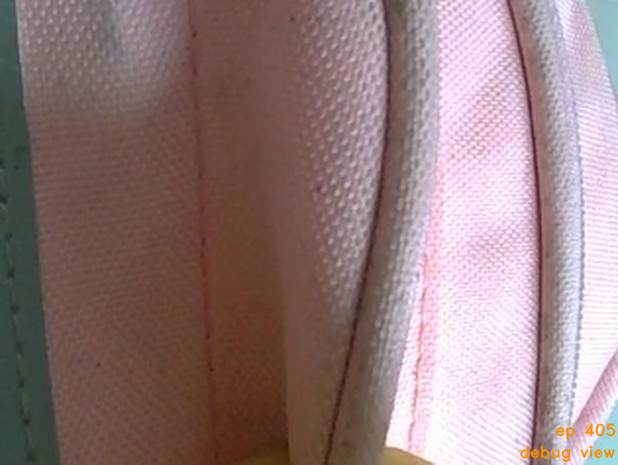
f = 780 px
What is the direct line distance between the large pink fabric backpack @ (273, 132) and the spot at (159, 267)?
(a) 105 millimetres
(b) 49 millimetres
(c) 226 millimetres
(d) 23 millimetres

d

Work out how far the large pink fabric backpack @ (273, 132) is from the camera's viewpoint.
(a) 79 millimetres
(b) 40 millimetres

a

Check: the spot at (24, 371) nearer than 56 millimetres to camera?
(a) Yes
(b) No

b

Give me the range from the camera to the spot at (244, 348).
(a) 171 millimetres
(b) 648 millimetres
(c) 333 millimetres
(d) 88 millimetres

d

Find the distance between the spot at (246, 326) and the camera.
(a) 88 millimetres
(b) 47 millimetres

a

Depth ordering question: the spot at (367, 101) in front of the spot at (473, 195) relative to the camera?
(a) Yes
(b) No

a

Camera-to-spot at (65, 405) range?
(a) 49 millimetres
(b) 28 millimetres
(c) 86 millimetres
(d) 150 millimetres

c

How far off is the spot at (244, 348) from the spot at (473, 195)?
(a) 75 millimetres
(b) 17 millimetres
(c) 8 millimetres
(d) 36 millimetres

d

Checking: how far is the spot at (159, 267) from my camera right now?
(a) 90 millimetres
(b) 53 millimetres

a

